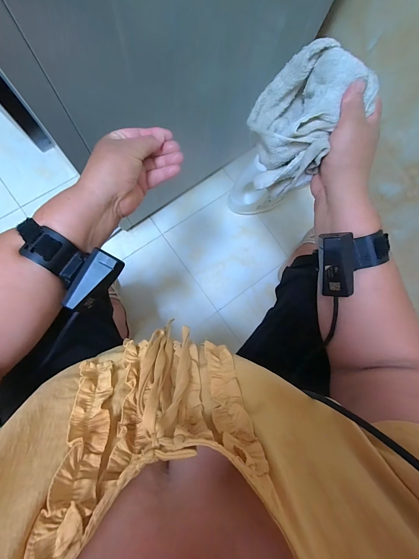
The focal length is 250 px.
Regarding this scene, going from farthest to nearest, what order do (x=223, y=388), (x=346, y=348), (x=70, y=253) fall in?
(x=346, y=348) → (x=70, y=253) → (x=223, y=388)

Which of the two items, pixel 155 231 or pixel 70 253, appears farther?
pixel 155 231

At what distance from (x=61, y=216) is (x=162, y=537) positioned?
0.273m

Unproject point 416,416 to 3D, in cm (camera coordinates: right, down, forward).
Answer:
(17.7, 11.7, 21.7)

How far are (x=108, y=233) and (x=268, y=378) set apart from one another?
9.48 inches

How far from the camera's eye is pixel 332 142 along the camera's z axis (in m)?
0.278

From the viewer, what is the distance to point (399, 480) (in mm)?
158

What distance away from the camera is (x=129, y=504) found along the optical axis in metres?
0.164

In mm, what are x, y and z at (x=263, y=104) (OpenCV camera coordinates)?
(73, -240, 348)

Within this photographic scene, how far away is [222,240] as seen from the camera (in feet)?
2.780

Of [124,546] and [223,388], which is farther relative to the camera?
[223,388]

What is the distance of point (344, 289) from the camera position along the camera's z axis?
27.5 centimetres

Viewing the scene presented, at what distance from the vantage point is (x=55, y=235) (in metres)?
0.258

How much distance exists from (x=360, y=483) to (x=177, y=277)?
0.708 metres

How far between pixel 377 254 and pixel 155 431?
280 millimetres

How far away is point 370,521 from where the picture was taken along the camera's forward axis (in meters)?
0.141

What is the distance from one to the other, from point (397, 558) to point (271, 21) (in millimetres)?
971

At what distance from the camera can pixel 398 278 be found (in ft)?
0.950

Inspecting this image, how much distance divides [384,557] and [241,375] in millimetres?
144

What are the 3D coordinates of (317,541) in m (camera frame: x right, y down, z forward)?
(0.057, 0.139, 0.136)

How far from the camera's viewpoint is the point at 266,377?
25.0 centimetres

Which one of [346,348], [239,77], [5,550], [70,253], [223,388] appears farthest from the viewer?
[239,77]
